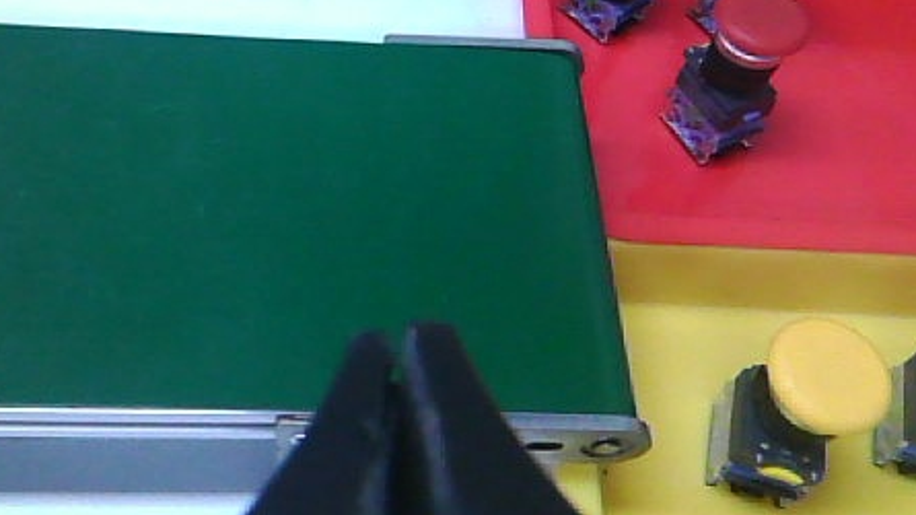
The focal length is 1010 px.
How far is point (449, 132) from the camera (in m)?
0.369
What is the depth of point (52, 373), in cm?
30.1
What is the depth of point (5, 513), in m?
0.341
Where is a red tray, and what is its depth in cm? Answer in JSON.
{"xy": [910, 143], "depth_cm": 47.0}
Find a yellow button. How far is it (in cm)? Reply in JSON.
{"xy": [828, 375], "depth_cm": 31.0}
